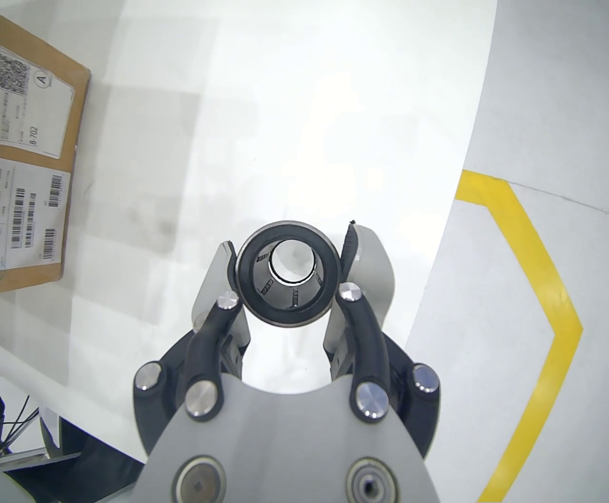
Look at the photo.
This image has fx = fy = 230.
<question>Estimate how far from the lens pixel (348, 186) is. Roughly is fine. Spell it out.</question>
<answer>One hundred ninety-two millimetres.</answer>
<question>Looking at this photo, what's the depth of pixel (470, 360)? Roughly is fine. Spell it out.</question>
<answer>Seven hundred forty-one millimetres.</answer>
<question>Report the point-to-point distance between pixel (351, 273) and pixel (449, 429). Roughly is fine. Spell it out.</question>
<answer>One thousand eighty-nine millimetres.</answer>
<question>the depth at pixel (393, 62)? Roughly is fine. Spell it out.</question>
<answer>One hundred eighty millimetres.</answer>
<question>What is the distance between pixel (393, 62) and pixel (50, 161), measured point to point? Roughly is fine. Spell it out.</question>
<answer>Three hundred thirty millimetres.</answer>
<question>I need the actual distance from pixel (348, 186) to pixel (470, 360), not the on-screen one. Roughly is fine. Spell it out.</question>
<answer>Nine hundred fifteen millimetres.</answer>
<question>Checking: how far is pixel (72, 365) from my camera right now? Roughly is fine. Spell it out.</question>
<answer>Two hundred fifty-three millimetres.</answer>
